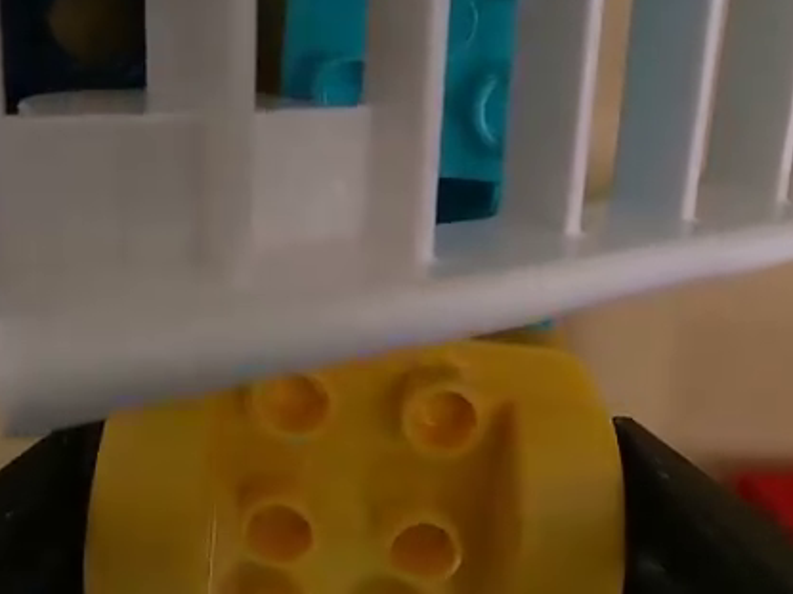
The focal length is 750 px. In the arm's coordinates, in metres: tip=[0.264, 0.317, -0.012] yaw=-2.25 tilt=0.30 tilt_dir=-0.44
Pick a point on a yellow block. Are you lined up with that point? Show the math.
Yellow block: pixel (358, 461)
Where the gripper would land: (346, 459)
Gap right in the picture ≈ 0.002 m
Gap up in the picture ≈ 0.010 m
Picture right, in the arm's axes = (cos(yaw), sin(yaw)) = (cos(-2.25), sin(-2.25)) = (-0.628, -0.778)
Picture up, in the arm's axes = (-sin(yaw), cos(yaw)) = (0.778, -0.628)
Move = gap right · picture right + gap up · picture up = 0.002 · (-0.628, -0.778) + 0.010 · (0.778, -0.628) = (0.007, -0.008) m
Goal = tip + move = (0.264, 0.317) + (0.007, -0.008) = (0.271, 0.309) m
Length of the move = √(0.007² + (-0.008)²) = 0.011 m
Lined up (within 0.02 m)? 0.011 < 0.02, so yes
